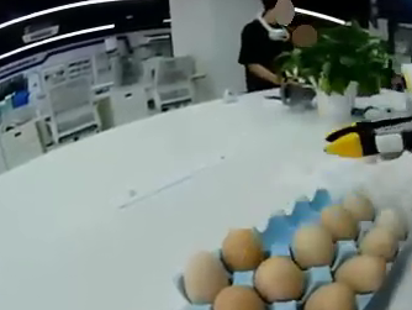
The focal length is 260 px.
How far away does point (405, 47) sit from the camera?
4.769 meters

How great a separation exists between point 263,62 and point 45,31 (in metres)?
5.689

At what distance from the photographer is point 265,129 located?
71.2 centimetres

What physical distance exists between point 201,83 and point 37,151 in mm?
1990

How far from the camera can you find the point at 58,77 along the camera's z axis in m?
6.095

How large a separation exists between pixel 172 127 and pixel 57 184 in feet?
1.324

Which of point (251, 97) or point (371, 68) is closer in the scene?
point (371, 68)

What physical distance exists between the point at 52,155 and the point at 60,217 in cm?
47.6

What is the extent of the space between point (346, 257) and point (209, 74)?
3.151 meters

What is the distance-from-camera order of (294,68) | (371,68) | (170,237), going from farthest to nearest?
(294,68), (371,68), (170,237)

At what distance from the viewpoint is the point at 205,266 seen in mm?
210

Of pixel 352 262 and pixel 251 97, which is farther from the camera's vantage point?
pixel 251 97

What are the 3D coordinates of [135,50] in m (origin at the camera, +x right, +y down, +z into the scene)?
(-1.878, -2.713, 6.277)

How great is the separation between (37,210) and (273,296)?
1.582 feet

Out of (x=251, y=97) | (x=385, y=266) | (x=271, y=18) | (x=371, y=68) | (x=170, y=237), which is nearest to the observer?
(x=385, y=266)

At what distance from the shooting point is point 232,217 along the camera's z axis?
35.5 centimetres

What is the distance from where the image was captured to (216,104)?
111.4 cm

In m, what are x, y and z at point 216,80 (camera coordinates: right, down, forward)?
(0.110, -0.909, 3.126)

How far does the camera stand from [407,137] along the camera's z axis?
23.1 cm

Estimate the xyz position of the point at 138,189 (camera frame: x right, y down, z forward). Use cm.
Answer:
(-12.4, 6.0, 46.7)

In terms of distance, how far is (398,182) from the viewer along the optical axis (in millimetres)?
376

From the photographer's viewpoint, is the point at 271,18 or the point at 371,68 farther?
the point at 271,18

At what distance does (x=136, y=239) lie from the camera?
0.334m
